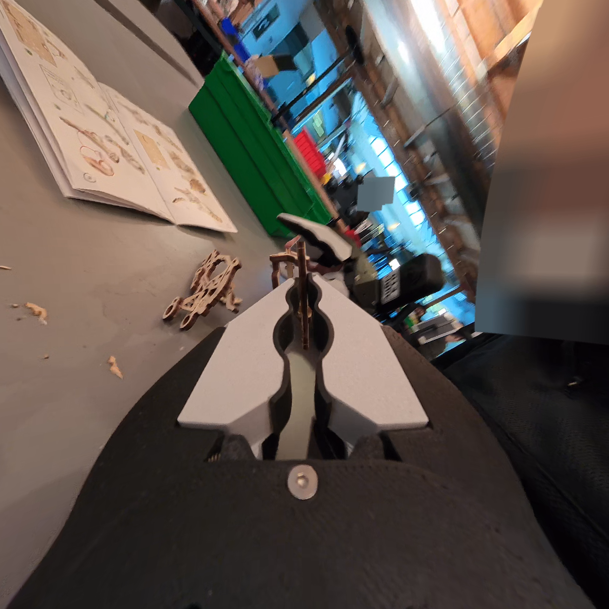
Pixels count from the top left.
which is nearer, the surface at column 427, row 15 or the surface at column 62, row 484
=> The surface at column 62, row 484
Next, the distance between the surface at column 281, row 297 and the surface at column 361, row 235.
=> Around 328.9 cm
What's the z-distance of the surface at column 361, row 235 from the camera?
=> Around 320.3 cm
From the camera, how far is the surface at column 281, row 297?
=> Around 11.2 cm
